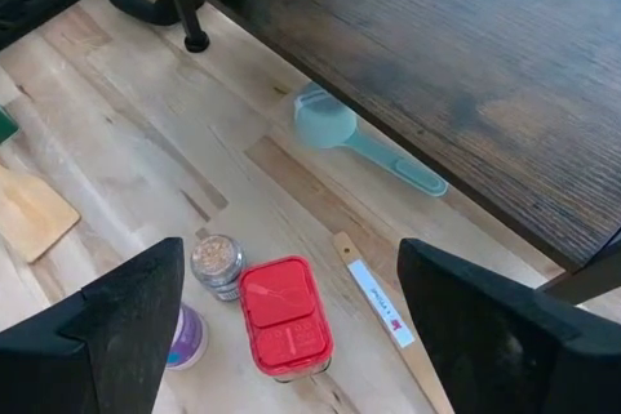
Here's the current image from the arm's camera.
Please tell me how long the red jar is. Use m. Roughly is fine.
0.07 m.

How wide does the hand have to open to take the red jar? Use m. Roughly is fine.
0.05 m.

